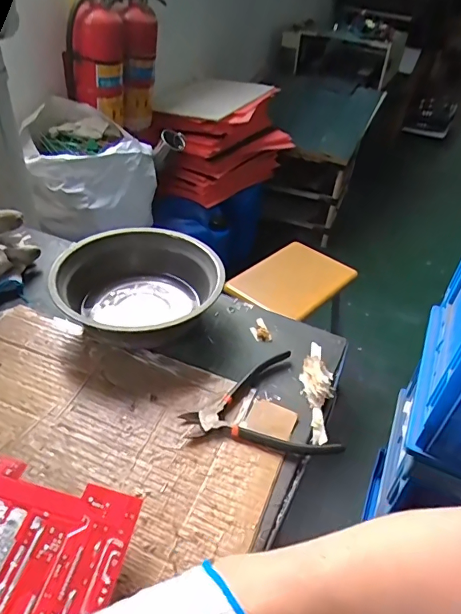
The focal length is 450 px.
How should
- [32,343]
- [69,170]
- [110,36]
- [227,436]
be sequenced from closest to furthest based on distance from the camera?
[227,436] < [32,343] < [69,170] < [110,36]

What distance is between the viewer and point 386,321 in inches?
65.19

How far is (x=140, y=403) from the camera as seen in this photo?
0.45 m

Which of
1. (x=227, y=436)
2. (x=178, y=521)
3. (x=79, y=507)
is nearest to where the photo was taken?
(x=79, y=507)

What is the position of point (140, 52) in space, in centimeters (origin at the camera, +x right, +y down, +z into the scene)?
(-23.0, -65.4, 115.3)

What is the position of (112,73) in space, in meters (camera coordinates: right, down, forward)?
(-0.285, -0.567, 1.091)

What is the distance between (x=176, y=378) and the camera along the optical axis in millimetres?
471

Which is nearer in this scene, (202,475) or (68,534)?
(68,534)

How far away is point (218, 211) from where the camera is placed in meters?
1.56

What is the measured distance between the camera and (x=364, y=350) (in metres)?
1.60

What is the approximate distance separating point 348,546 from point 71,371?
31.9 cm

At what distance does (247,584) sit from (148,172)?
3.229 ft

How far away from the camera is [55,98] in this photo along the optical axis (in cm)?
110.8

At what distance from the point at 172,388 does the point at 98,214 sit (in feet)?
2.18

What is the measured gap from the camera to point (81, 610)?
283 mm

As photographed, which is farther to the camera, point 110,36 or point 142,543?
point 110,36

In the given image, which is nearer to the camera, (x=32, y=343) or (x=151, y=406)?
(x=151, y=406)

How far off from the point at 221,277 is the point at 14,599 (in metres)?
0.34

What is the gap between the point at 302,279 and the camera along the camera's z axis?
4.266ft

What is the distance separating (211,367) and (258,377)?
52 mm

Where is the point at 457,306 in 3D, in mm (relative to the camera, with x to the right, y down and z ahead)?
(368, 0, 733)

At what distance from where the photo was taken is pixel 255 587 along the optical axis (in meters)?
0.24

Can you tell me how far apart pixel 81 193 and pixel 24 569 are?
83.2 centimetres
